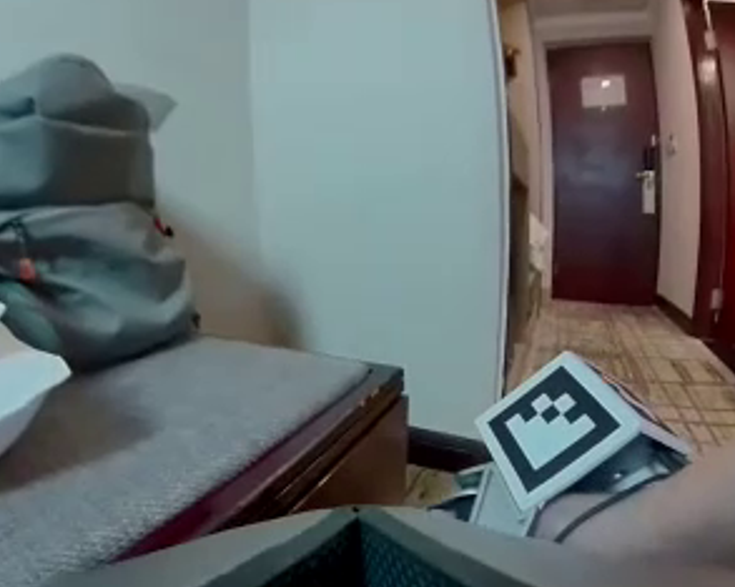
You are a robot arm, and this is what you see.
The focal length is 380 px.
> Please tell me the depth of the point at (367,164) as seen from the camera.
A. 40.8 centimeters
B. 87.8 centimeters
B. 87.8 centimeters
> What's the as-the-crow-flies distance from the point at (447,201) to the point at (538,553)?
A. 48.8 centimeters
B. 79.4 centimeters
B. 79.4 centimeters
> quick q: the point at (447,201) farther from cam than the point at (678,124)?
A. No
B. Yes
A. No
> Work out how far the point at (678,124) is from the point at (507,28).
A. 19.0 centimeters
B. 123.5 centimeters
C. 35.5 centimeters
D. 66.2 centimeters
B. 123.5 centimeters
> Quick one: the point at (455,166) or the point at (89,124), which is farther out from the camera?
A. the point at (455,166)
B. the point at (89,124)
A. the point at (455,166)
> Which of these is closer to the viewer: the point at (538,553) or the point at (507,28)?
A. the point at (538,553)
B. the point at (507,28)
A. the point at (538,553)
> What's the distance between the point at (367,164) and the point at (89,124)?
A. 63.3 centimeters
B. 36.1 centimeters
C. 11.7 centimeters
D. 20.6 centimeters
A. 63.3 centimeters
